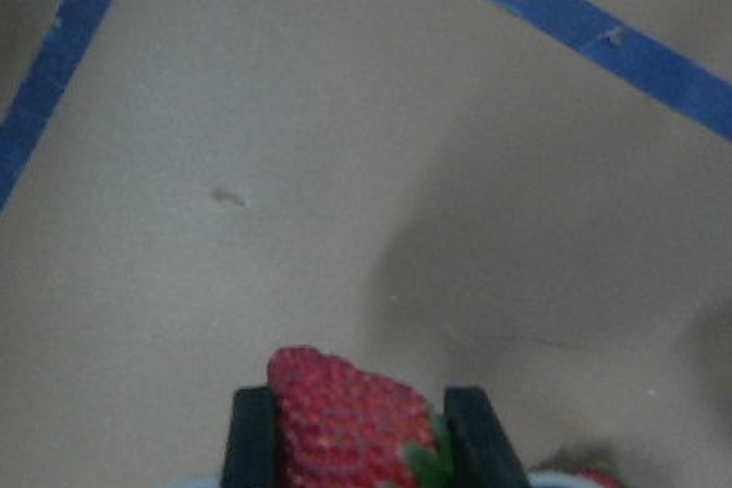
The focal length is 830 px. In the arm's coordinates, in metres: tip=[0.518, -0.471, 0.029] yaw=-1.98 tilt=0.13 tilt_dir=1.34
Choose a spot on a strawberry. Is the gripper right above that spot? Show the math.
Strawberry: pixel (363, 478)
Going straight down, the gripper lands at: (360, 440)
Gap right in the picture ≈ 0.002 m
Gap up in the picture ≈ 0.006 m (as if seen from straight overhead; perspective puts the point's pixel below the landing spot)
Picture right, in the arm's axes = (cos(yaw), sin(yaw)) = (cos(-1.98), sin(-1.98)) = (-0.398, -0.917)
Picture up, in the arm's axes = (-sin(yaw), cos(yaw)) = (0.917, -0.398)
Move = gap right × picture right + gap up × picture up = 0.002 × (-0.398, -0.917) + 0.006 × (0.917, -0.398) = (0.005, -0.004) m
Goal = tip + move = (0.518, -0.471) + (0.005, -0.004) = (0.523, -0.475) m
Length of the move = √(0.005² + (-0.004)²) = 0.006 m
Lined up (within 0.02 m)? 0.006 < 0.02, so yes
